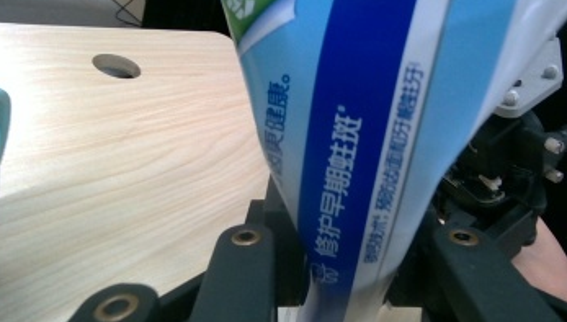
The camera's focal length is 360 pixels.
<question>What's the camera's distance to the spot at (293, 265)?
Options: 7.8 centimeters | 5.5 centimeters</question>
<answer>7.8 centimeters</answer>
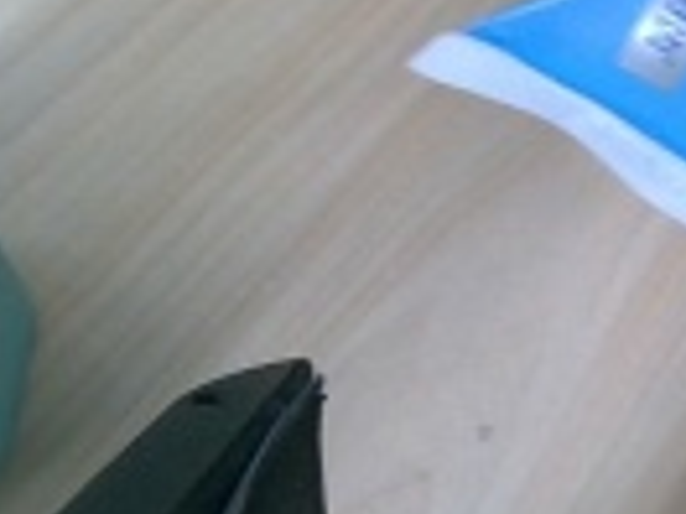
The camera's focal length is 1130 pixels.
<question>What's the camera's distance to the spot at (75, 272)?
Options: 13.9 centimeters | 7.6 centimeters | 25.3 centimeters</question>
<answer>25.3 centimeters</answer>
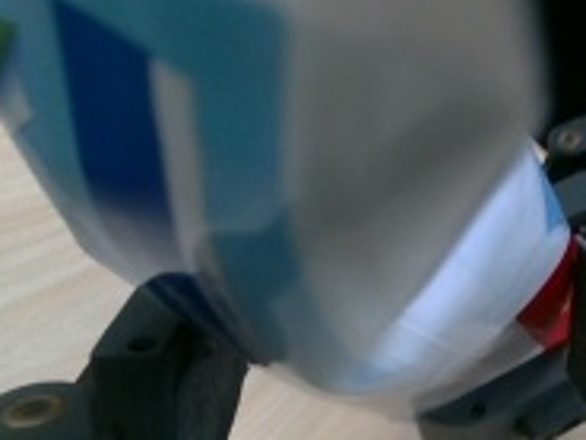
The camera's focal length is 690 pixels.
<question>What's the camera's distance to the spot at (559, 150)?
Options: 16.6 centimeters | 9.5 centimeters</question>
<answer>16.6 centimeters</answer>
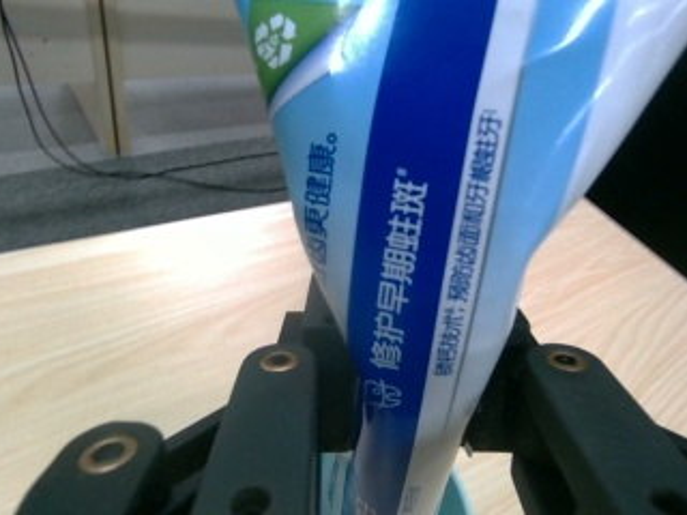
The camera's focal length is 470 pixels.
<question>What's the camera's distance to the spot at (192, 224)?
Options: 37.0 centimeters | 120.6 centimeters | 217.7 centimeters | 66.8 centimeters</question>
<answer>37.0 centimeters</answer>
